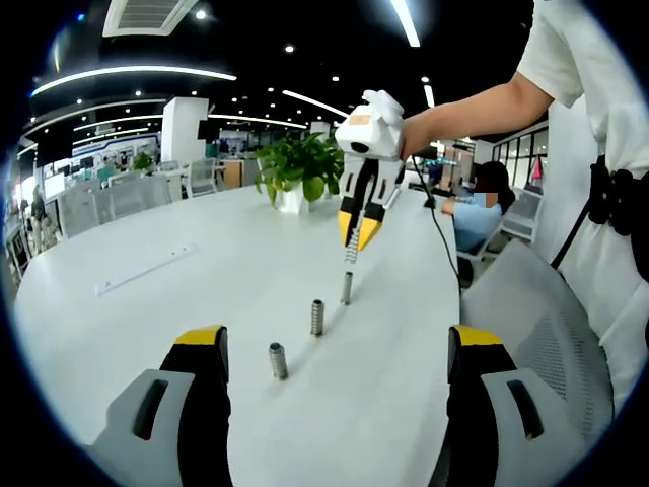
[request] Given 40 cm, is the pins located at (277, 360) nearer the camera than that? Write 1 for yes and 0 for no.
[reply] 1
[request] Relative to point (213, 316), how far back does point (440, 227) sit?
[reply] 52.1 cm
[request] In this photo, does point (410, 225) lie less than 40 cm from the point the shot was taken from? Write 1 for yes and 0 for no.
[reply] 0
